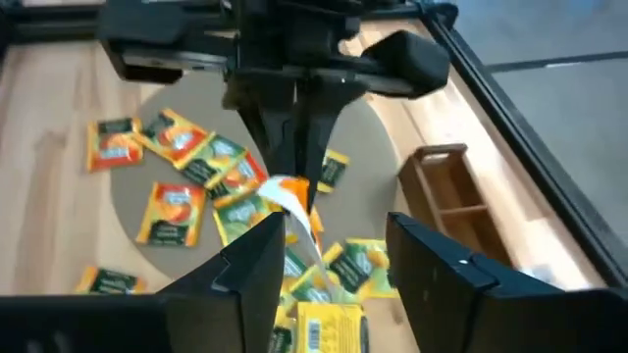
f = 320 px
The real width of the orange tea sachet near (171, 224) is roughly 6.5 centimeters.
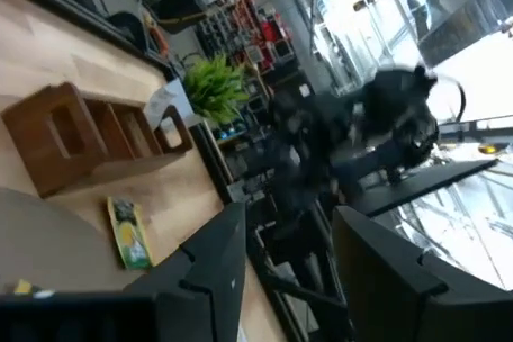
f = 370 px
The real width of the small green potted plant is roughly 10.3 centimeters.
